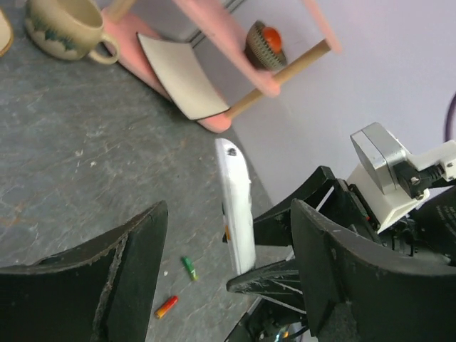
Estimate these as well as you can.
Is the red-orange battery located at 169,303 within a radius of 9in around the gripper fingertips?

nope

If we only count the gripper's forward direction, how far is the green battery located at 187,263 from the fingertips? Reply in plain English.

The green battery located at 187,263 lies ahead of the gripper tips, along the gripper axis, by 10.6cm.

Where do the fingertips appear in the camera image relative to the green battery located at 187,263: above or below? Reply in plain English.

The fingertips appear above the green battery located at 187,263 in the camera image.

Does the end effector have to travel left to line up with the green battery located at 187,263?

yep

